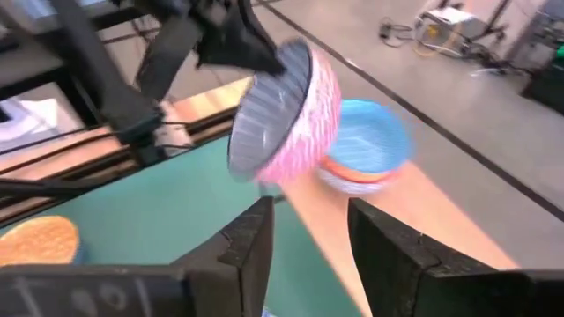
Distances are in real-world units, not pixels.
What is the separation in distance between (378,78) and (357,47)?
1.487 feet

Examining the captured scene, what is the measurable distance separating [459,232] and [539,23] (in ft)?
8.602

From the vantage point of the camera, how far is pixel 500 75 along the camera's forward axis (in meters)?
2.294

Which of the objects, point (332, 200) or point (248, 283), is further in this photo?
point (332, 200)

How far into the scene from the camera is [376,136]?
35.8 cm

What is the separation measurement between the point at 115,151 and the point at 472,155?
6.237 ft

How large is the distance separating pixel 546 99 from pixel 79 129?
2.751 metres

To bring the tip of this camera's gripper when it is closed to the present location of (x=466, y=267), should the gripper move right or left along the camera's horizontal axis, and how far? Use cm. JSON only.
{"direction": "right", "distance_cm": 2.6}

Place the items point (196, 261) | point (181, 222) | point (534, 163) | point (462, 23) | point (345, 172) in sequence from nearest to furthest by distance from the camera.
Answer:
point (196, 261)
point (345, 172)
point (181, 222)
point (534, 163)
point (462, 23)

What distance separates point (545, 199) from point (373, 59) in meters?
1.482

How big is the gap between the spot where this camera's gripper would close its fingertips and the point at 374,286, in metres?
0.037

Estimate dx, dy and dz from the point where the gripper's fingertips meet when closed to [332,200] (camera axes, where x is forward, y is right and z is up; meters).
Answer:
(0.251, 0.050, -0.032)

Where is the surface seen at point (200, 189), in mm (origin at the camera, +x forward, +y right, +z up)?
(545, -160, -57)

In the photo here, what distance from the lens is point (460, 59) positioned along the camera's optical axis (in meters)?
2.409

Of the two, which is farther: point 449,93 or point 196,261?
point 449,93

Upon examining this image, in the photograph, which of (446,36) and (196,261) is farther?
(446,36)

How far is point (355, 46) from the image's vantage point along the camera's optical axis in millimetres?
2447

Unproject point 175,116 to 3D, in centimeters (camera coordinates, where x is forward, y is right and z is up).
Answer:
(63.5, -24.3, 9.7)

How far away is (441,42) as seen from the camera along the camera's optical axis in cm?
252.1

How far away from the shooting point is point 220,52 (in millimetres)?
246

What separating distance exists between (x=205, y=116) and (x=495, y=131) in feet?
6.590

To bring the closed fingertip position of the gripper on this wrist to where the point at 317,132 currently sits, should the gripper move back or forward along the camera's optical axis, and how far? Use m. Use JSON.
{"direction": "forward", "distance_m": 0.127}

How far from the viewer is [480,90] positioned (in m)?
2.156

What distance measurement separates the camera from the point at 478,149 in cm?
176.7

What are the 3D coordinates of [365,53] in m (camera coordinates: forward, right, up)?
(2.382, 0.678, 0.896)

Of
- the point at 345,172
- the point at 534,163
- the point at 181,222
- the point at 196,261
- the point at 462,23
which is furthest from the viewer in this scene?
the point at 462,23

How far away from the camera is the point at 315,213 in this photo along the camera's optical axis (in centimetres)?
35.3
